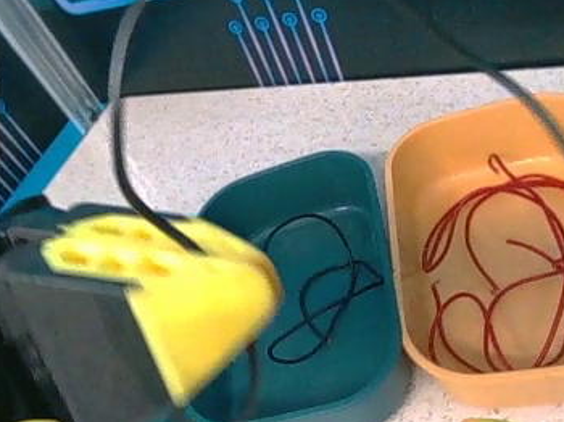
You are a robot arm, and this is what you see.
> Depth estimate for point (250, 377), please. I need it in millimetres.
494 mm.
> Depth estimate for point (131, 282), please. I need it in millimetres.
158 mm.
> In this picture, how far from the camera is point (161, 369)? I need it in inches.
6.3 in.
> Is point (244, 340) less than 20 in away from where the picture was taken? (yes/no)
Yes.
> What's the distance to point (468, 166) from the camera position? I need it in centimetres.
55.7 cm.
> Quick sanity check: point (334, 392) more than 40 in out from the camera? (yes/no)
No.
